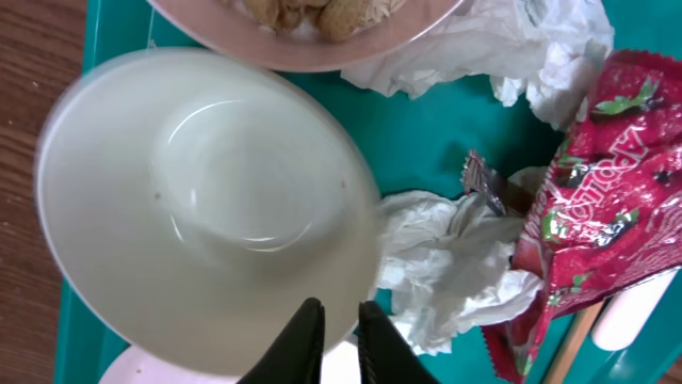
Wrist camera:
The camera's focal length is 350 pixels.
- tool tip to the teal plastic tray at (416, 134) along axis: 8 centimetres
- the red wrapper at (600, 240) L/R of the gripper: Right
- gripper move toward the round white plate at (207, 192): 5 centimetres left, then 1 centimetre up, then 5 centimetres forward
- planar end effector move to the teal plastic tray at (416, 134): 3 centimetres right, then 3 centimetres up
